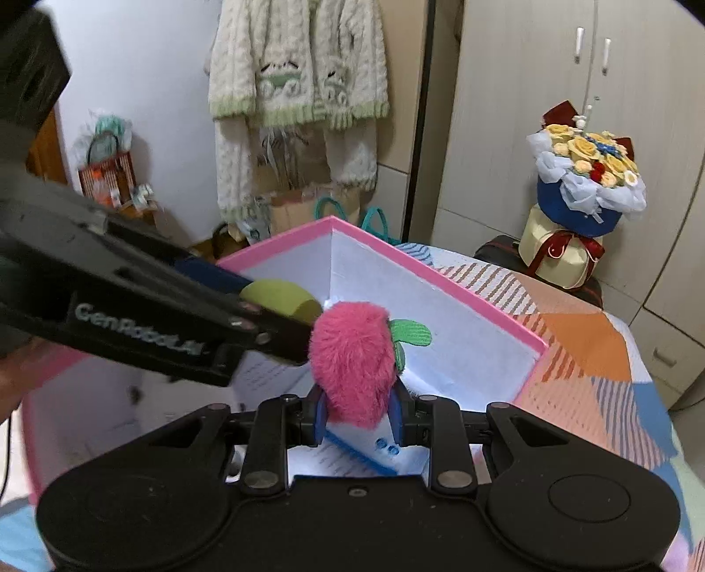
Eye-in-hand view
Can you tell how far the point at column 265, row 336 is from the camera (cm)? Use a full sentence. The camera sees the point at column 265, row 336 at a depth of 11.3 centimetres.
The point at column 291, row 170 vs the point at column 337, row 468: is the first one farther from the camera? yes
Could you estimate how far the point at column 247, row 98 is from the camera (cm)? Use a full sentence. By my estimate, the point at column 247, row 98 is 67.5 centimetres from the camera.
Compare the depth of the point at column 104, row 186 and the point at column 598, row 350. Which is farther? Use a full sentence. Between the point at column 104, row 186 and the point at column 598, row 350, the one lying at greater depth is the point at column 104, row 186.
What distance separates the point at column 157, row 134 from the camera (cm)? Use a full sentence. By my estimate, the point at column 157, row 134 is 104.3 centimetres from the camera.
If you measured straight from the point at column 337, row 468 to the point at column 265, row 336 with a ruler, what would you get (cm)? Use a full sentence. The distance of the point at column 337, row 468 from the point at column 265, row 336 is about 15.5 centimetres.
